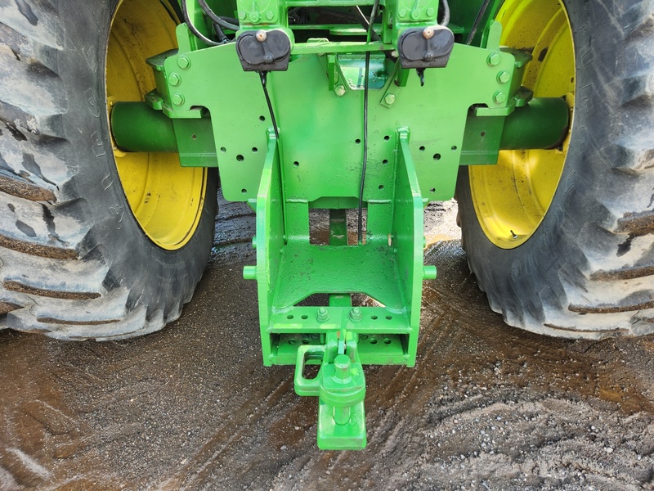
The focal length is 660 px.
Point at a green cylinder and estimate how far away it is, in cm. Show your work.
Location: (536, 125)
Edge pixels: (499, 141), (568, 110)
Span in the image = √((568 − 499)² + (141 − 110)²) = 76 px
Actual span ≈ 25.0 cm
Depth = focal length × actual span / span in the image = 660 × 25.0 / 76 = 217.1 cm
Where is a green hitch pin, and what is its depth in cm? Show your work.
Location: (343, 380)
Edge pixels: (342, 354), (342, 425)
Span in the image = 425 − 354 = 71 px
Actual span ≈ 18.4 cm
Depth = focal length × actual span / span in the image = 660 × 18.4 / 71 = 171.0 cm
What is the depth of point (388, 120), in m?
2.117
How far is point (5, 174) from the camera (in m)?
1.694
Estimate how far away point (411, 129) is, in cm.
214.0
